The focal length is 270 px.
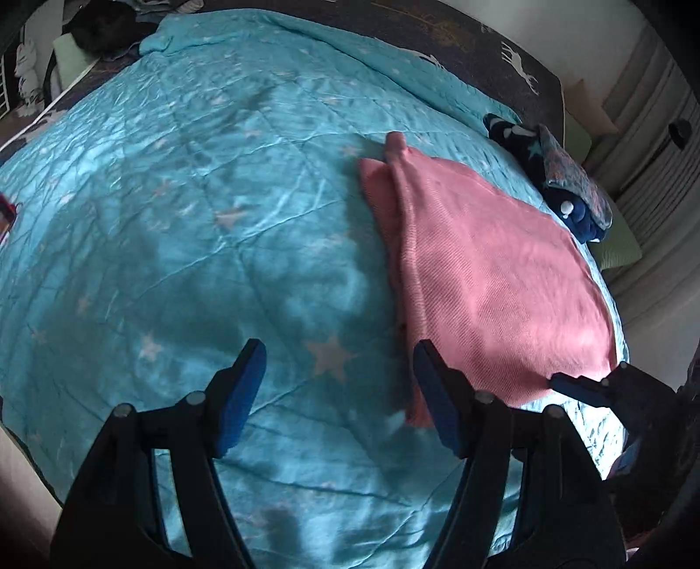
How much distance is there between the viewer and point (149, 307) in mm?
134

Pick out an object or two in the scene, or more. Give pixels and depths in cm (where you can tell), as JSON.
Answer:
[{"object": "pink knit garment", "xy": [494, 280], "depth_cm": 19.6}, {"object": "green pillow", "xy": [617, 249]}, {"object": "turquoise star-print bedspread", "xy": [183, 228], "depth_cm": 16.9}]

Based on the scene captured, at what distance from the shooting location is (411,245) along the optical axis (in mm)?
170

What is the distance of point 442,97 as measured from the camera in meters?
0.63

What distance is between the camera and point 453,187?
9.92 inches

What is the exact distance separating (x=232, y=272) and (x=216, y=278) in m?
0.01

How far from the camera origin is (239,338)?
0.435 feet

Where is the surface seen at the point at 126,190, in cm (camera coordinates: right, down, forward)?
(-23.0, -9.5, 21.4)

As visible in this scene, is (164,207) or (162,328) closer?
(162,328)

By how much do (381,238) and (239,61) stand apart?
0.59 metres

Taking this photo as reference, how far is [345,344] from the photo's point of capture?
14.4cm

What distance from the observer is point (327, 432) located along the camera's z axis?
0.12 m

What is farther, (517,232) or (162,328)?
(517,232)

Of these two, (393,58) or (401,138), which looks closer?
(401,138)

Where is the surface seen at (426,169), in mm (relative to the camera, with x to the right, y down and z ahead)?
(88, -110, 250)

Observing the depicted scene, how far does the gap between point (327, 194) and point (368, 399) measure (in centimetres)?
14.8

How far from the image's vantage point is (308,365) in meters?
0.13

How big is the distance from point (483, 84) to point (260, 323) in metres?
1.13
